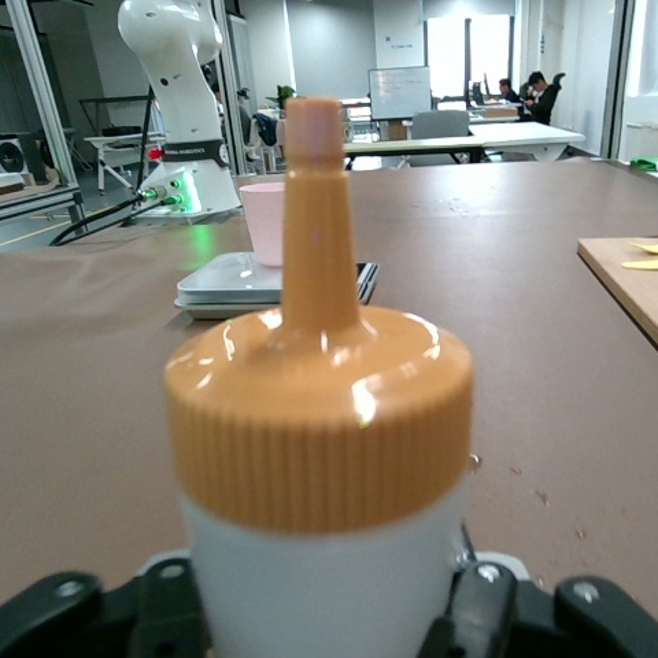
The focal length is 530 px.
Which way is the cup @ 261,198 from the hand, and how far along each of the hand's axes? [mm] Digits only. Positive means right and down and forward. -109, -152, +402
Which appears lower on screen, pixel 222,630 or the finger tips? pixel 222,630
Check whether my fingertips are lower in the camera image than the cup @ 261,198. yes
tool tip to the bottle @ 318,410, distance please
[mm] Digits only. 96
